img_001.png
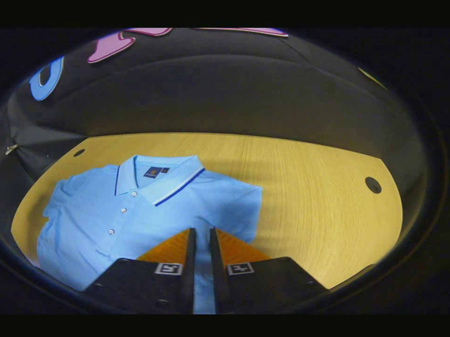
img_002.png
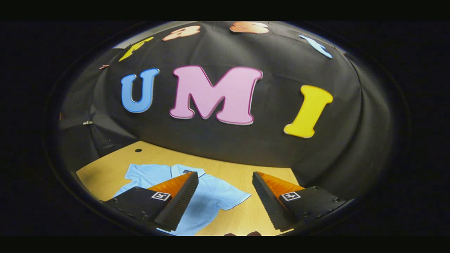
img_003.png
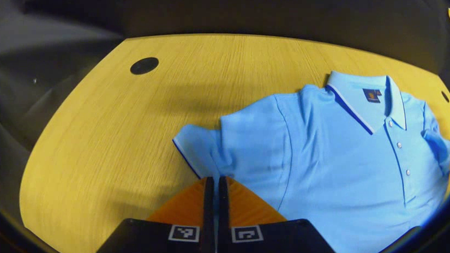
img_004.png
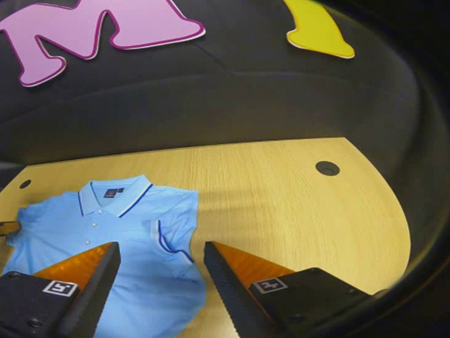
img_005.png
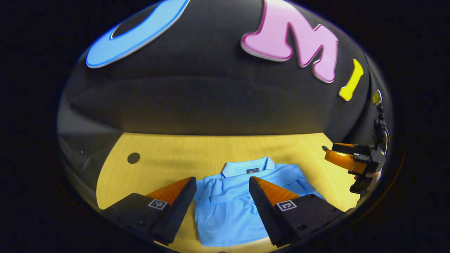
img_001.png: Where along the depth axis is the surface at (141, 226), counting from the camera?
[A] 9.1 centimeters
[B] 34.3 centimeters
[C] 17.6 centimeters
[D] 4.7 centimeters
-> C
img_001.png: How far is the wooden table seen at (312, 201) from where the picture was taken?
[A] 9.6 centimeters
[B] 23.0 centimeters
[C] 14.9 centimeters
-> B
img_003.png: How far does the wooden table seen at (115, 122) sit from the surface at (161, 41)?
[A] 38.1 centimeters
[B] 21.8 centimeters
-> B
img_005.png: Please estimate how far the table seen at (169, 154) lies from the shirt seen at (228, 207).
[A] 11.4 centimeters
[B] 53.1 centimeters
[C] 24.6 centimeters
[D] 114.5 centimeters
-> C
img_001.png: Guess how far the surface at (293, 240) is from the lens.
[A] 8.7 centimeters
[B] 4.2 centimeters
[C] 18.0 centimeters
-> C
